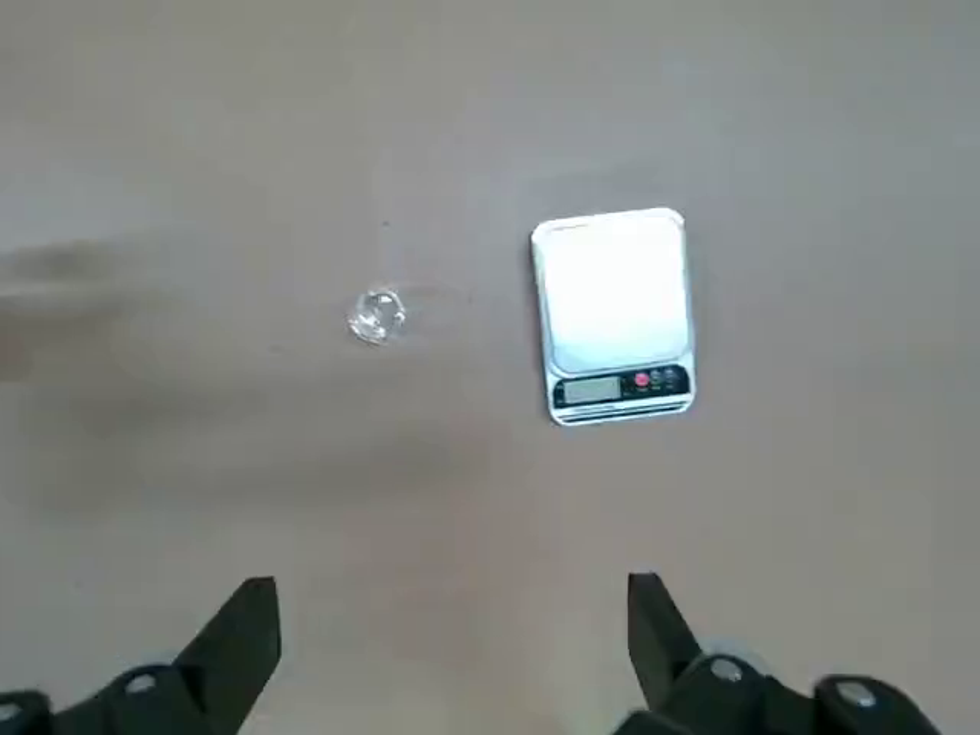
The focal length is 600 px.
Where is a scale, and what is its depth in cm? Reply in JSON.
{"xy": [610, 271], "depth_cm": 56.0}
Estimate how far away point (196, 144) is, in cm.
56.7
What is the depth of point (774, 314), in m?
0.603
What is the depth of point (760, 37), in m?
0.561
